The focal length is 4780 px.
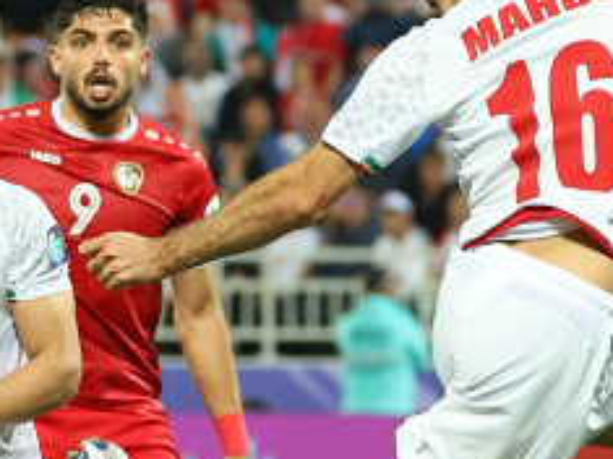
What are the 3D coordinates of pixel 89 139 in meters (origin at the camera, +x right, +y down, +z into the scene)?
(-0.76, -0.32, 16.71)

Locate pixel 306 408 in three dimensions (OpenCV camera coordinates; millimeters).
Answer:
(0, 1380, 36903)

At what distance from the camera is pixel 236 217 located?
1251cm

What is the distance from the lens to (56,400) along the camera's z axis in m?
12.7

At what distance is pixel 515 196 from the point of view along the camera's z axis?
1272 centimetres

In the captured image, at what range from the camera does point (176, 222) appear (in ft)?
54.7

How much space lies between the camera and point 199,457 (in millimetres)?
35371

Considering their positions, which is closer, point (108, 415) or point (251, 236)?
point (251, 236)

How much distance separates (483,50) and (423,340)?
22807mm

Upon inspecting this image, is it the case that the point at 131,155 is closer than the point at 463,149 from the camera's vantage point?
No

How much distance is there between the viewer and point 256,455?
35.6 meters

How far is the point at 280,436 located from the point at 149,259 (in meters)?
23.1

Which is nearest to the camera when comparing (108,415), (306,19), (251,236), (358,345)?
(251,236)

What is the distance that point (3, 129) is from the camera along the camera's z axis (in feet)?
55.2

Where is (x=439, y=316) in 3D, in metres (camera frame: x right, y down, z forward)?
(0.36, 0.24, 12.96)

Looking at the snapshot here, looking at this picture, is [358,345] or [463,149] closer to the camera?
[463,149]

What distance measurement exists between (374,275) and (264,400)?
1.49m

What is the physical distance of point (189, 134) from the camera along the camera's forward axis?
131 feet

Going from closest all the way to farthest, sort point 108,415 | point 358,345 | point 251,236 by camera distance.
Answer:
point 251,236
point 108,415
point 358,345

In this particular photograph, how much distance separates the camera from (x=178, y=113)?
4058cm

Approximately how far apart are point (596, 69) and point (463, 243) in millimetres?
721

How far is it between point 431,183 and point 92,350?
2240 centimetres

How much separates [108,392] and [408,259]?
20852mm
